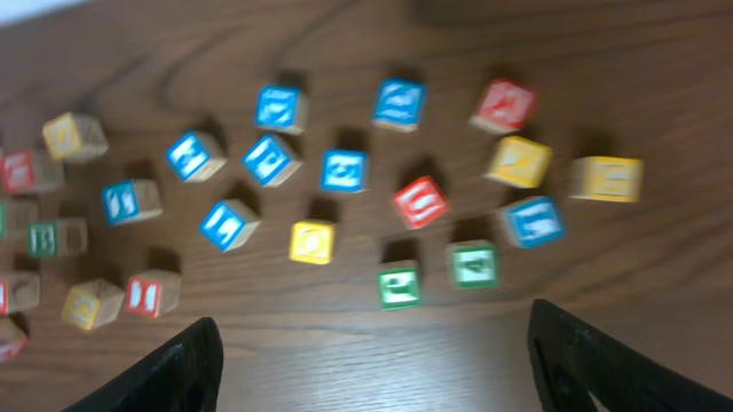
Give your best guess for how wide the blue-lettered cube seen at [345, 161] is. about 34 millimetres
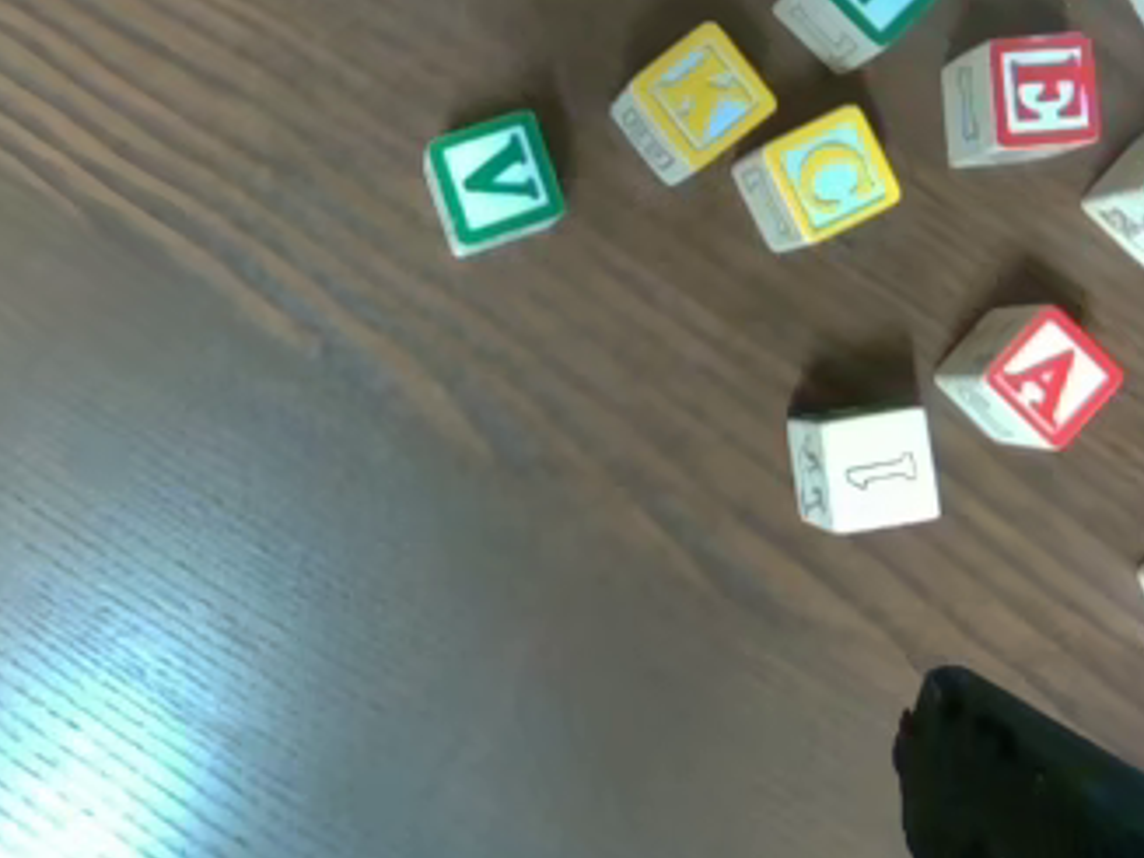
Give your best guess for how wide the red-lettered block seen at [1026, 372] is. about 38 millimetres
